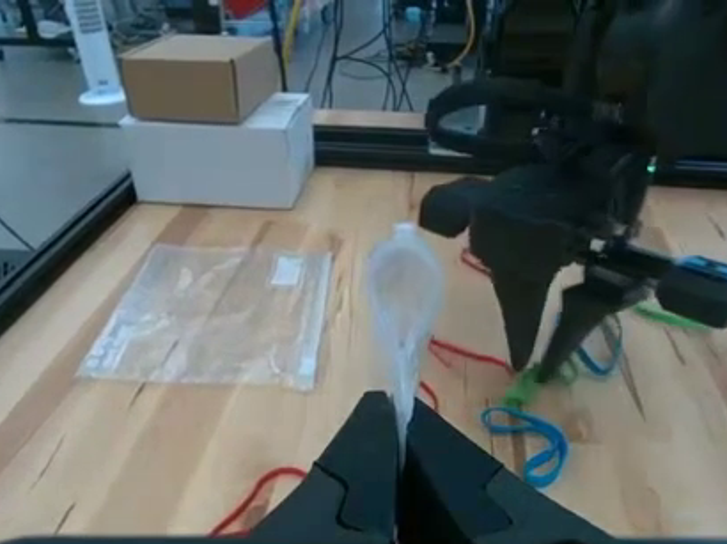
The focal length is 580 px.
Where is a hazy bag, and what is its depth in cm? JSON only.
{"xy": [215, 321], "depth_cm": 41.7}
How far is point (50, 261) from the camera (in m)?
0.461
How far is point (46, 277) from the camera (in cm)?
45.6
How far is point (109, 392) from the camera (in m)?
0.361
